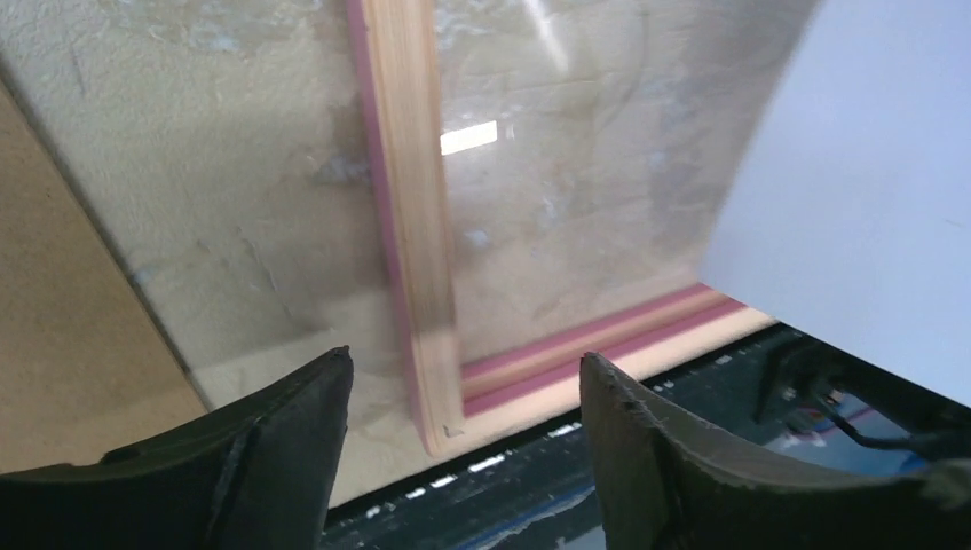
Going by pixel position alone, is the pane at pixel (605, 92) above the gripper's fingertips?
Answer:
Yes
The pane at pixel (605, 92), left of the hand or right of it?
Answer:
Right
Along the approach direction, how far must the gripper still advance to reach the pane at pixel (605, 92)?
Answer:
7.2 cm
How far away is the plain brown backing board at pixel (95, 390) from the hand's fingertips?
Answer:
10.2 cm
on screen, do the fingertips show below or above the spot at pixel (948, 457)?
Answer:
Above
